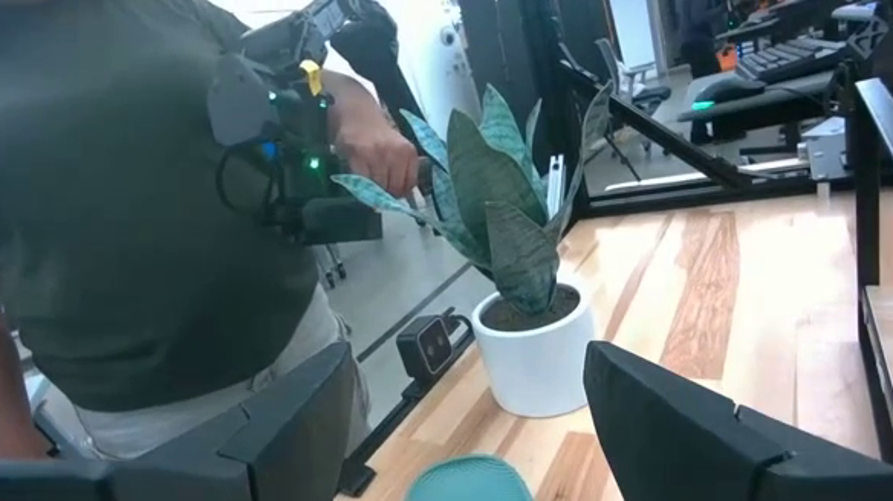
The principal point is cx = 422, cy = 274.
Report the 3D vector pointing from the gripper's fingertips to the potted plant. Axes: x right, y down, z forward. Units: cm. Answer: (3.8, -5.3, 20.8)
